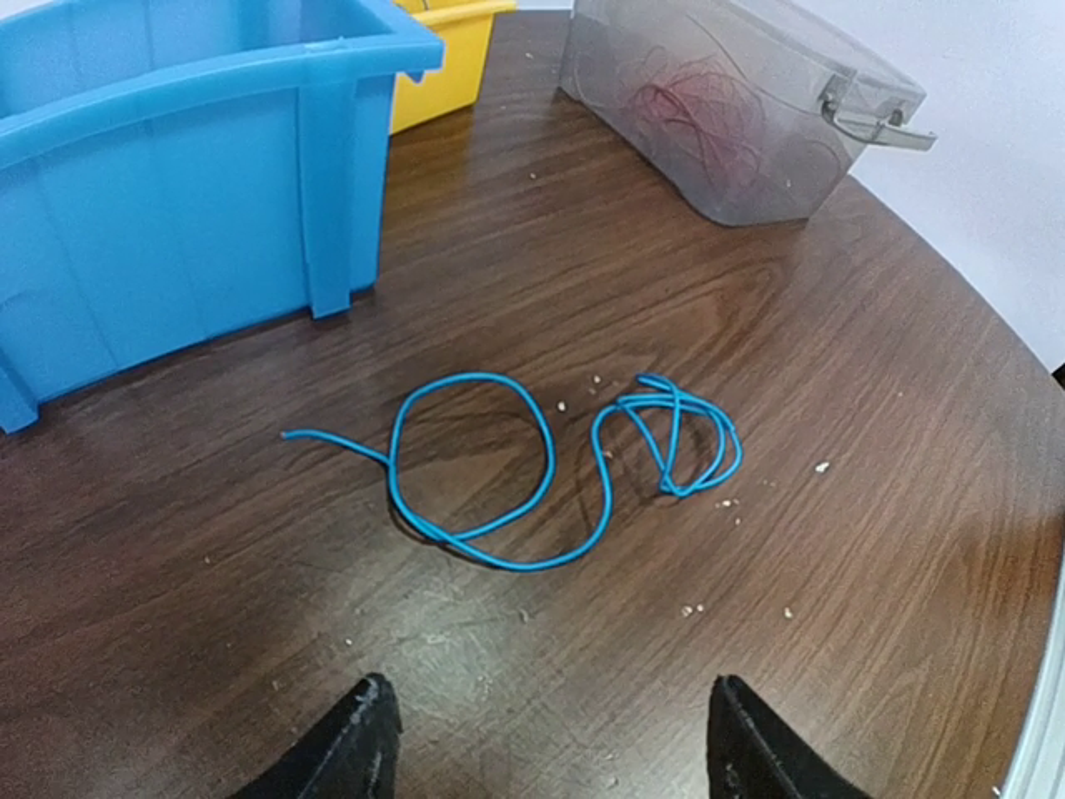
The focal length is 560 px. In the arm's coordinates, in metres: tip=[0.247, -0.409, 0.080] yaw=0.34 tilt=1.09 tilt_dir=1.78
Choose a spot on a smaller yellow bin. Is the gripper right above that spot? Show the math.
Smaller yellow bin: at (460, 24)
Going straight down, the gripper lands at: (495, 732)
Offset right in the image ~ -0.059 m
Offset up in the image ~ 0.329 m
Image right, in the arm's axes = (cos(yaw), sin(yaw)) = (cos(0.34), sin(0.34)) = (0.943, 0.333)
Image up, in the arm's axes = (-sin(yaw), cos(yaw)) = (-0.333, 0.943)
Move = offset right * image right + offset up * image up = -0.059 * (0.943, 0.333) + 0.329 * (-0.333, 0.943) = (-0.165, 0.291) m
Target = tip + move = (0.247, -0.409) + (-0.165, 0.291) = (0.082, -0.118) m
Length of the move = sqrt((-0.165)**2 + 0.291**2) = 0.335 m
Lined up (within 0.02 m)? 0.335 >= 0.02, so no
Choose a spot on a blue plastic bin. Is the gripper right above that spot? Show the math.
Blue plastic bin: at (193, 145)
Going straight down, the gripper lands at: (495, 732)
Offset right in the image ~ -0.113 m
Offset up in the image ~ 0.124 m
Image right, in the arm's axes = (cos(yaw), sin(yaw)) = (cos(0.34), sin(0.34)) = (0.943, 0.333)
Image up, in the arm's axes = (-sin(yaw), cos(yaw)) = (-0.333, 0.943)
Move = offset right * image right + offset up * image up = -0.113 * (0.943, 0.333) + 0.124 * (-0.333, 0.943) = (-0.148, 0.079) m
Target = tip + move = (0.247, -0.409) + (-0.148, 0.079) = (0.099, -0.330) m
Length of the move = sqrt((-0.148)**2 + 0.079**2) = 0.168 m
Lined up (within 0.02 m)? 0.168 >= 0.02, so no
